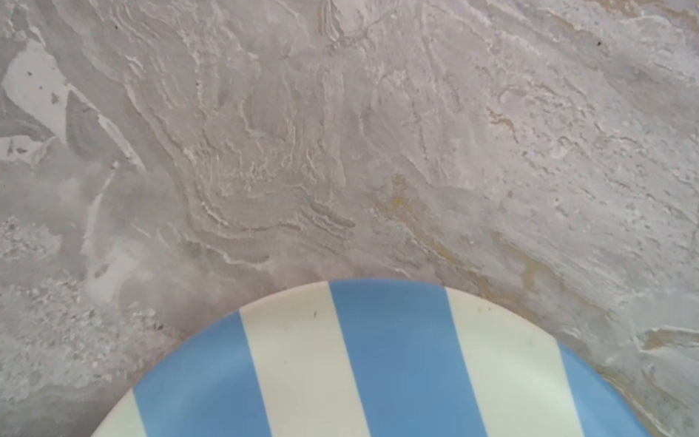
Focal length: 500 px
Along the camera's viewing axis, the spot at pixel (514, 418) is 16 centimeters out.
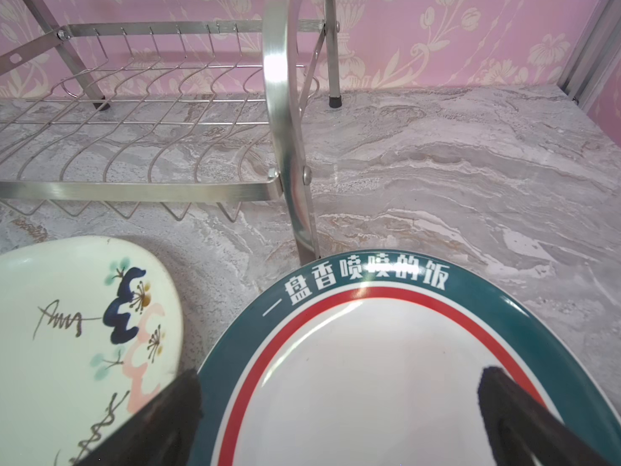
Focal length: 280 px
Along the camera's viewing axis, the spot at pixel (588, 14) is 31 centimeters out.
